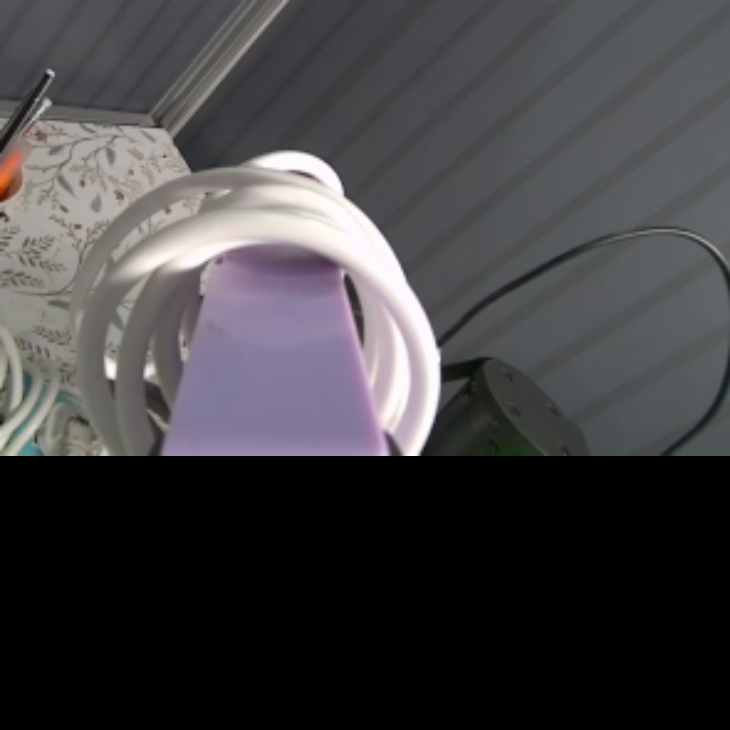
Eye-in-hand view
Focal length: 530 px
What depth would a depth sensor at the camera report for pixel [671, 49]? Pixel [671, 49] has a depth from the camera of 23.9 inches.
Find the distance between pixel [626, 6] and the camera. Measured from the camera, pixel [626, 6] is 24.1 inches away.
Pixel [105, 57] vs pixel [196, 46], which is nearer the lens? Between pixel [105, 57] and pixel [196, 46], the one that comes first in depth is pixel [105, 57].
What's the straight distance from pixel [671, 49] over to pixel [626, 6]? The real-world distance between pixel [671, 49] and pixel [626, 6] is approximately 2.4 inches.
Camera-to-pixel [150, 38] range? The distance from the camera to pixel [150, 38] is 25.6 inches.
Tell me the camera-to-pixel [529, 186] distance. In camera coordinates, pixel [529, 186] has a depth of 26.1 inches.
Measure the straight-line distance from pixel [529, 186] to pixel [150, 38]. Measured point to point, pixel [529, 186] and pixel [150, 38] are 19.8 inches apart.
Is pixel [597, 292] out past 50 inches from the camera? no
